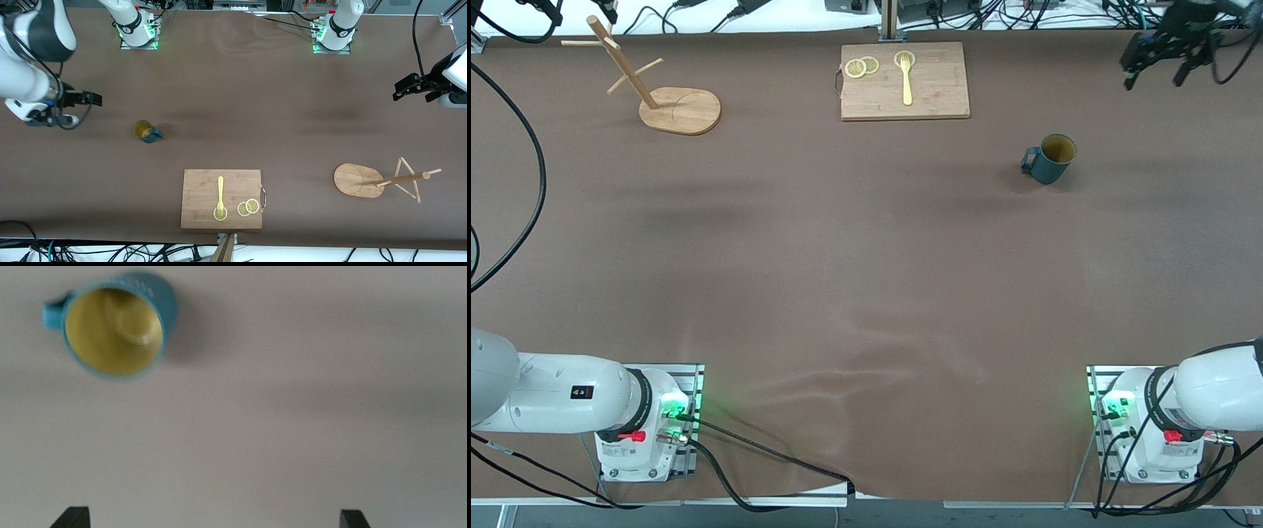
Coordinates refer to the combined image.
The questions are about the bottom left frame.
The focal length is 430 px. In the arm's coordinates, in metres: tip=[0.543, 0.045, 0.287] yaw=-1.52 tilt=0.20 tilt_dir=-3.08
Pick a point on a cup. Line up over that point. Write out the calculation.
Cup: pixel (116, 328)
Where the gripper would land: (233, 332)
Gap right in the picture ≈ -0.119 m
Gap up in the picture ≈ 0.007 m
Picture right, in the arm's axes = (cos(yaw), sin(yaw)) = (cos(-1.52), sin(-1.52)) = (0.051, -0.999)
Picture up, in the arm's axes = (-sin(yaw), cos(yaw)) = (0.999, 0.051)
Move = gap right · picture right + gap up · picture up = -0.119 · (0.051, -0.999) + 0.007 · (0.999, 0.051) = (0.001, 0.119) m
Goal = tip + move = (0.543, 0.045) + (0.001, 0.119) = (0.544, 0.164) m
Length of the move = √(0.001² + 0.119²) = 0.119 m
Lined up to begin with (within 0.02 m)? 0.119 ≥ 0.02, so no
